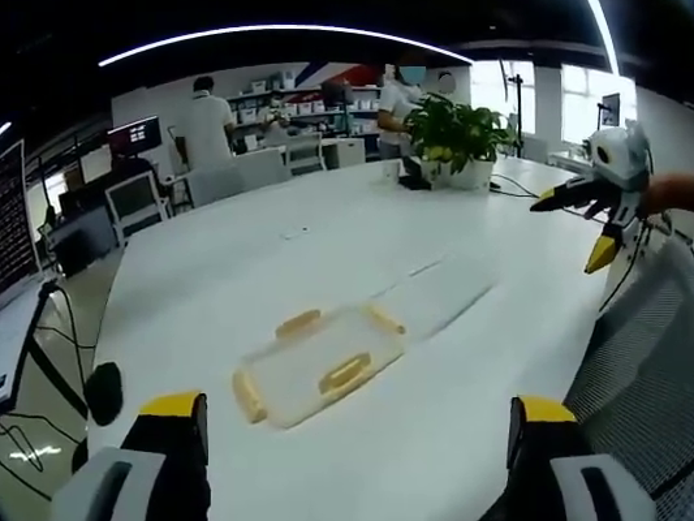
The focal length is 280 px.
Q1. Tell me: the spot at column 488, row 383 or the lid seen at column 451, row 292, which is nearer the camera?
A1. The nearer one is the spot at column 488, row 383.

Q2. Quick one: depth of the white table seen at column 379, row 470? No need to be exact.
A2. The white table seen at column 379, row 470 sits about 7in away.

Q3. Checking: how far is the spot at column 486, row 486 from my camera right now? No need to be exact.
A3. That's 6in.

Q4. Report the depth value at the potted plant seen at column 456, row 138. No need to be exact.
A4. That's 30in.

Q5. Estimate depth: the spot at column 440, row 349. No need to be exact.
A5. About 11in from the camera.

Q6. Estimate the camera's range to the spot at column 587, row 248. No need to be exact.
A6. Its depth is about 18in.

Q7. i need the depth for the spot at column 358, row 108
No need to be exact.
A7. 209in or so.

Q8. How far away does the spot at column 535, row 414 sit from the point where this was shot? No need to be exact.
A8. Approximately 3in.

